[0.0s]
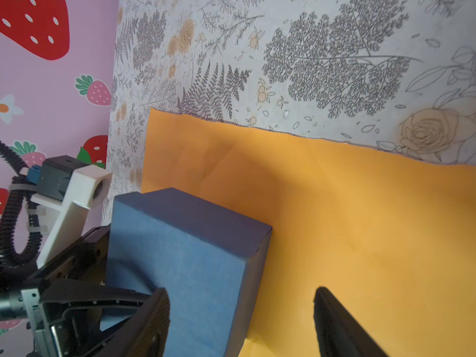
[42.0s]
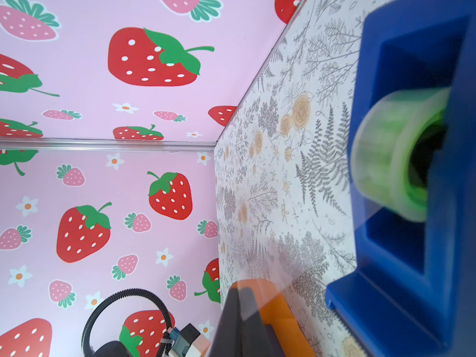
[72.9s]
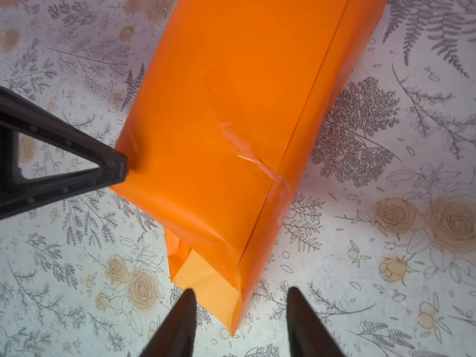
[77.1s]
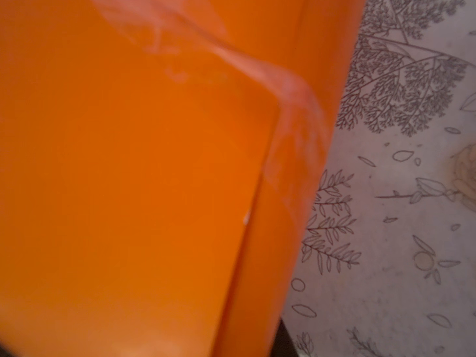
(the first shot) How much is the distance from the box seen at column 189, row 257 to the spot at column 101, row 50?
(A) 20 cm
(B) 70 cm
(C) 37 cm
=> B
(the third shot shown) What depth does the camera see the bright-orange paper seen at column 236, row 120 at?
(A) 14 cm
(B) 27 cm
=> A
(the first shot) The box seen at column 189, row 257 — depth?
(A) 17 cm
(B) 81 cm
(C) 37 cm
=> A
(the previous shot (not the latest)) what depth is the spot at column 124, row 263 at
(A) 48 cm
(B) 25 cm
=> B
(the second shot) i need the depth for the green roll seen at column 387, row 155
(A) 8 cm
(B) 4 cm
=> A
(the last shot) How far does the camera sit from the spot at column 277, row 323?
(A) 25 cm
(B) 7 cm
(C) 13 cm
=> B
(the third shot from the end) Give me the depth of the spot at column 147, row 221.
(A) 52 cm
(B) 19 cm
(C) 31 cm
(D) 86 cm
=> D
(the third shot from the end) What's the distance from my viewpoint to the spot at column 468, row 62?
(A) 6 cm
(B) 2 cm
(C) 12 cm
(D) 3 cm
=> A
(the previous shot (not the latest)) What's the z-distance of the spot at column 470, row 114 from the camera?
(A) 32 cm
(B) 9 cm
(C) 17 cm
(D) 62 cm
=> C
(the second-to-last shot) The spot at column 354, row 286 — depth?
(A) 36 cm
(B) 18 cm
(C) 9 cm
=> B
